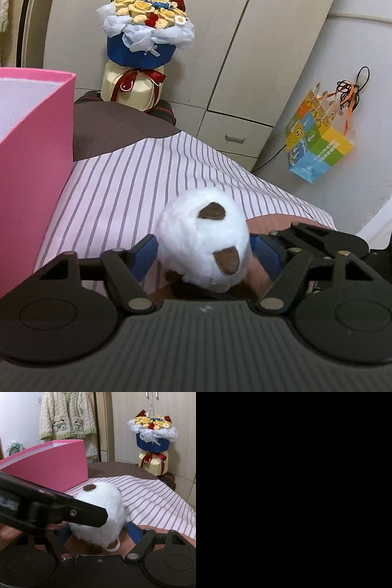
* **viewer distance to the striped cloth at (x=130, y=180):** 9.3 inches
* **Distance (the spot at pixel (x=354, y=220), the spot at pixel (x=128, y=52)):** 29.3 inches
* **farther item, the white plush toy at (x=202, y=237) vs the colourful bag at (x=316, y=144):** the colourful bag
* **which nearer the spot at pixel (x=42, y=50) or the pink box at (x=18, y=187):** the pink box at (x=18, y=187)
